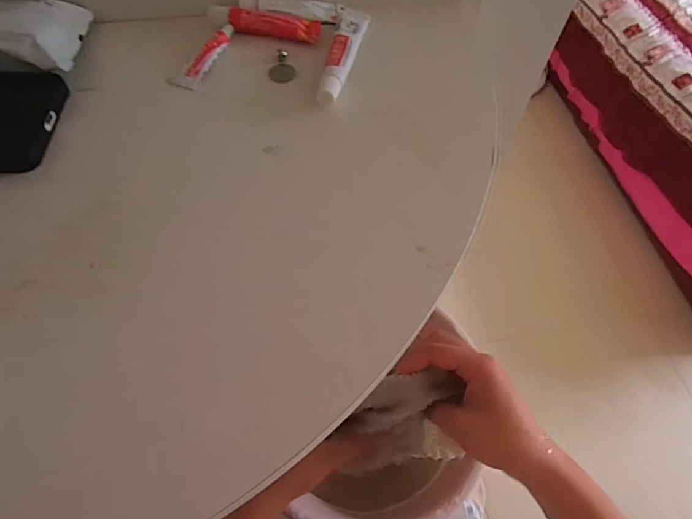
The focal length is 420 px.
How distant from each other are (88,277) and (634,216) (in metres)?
2.11

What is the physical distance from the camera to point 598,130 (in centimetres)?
193.7

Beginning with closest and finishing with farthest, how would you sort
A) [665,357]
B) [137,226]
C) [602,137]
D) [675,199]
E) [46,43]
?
1. [137,226]
2. [46,43]
3. [665,357]
4. [675,199]
5. [602,137]

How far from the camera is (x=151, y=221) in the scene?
9.19 inches

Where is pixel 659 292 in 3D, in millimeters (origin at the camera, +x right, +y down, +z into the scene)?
(1237, 128, 1652)

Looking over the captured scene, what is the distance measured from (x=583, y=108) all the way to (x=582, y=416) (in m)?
1.43

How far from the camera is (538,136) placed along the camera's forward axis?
79.13 inches

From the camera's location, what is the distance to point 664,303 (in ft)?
5.36

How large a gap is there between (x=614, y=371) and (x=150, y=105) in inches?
68.67

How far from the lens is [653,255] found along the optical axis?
5.647 feet

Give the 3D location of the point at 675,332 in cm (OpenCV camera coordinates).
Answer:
(124.5, 27.6, 158.5)

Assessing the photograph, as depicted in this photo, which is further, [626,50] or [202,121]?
[626,50]

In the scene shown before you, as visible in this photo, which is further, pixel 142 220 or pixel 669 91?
pixel 669 91

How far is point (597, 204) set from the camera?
1875 mm

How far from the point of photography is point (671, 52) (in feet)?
5.41

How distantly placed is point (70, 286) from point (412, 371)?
244 mm

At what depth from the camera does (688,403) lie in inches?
56.45

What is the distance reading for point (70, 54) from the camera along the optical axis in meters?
0.28

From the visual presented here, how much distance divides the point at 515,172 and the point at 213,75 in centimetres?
201.4

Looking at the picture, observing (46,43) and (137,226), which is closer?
(137,226)

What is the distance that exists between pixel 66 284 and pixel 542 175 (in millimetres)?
2125

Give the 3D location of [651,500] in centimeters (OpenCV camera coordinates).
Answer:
(96.2, 75.9, 132.1)

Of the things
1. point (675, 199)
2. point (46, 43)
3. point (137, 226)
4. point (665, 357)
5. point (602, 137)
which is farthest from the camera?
point (602, 137)
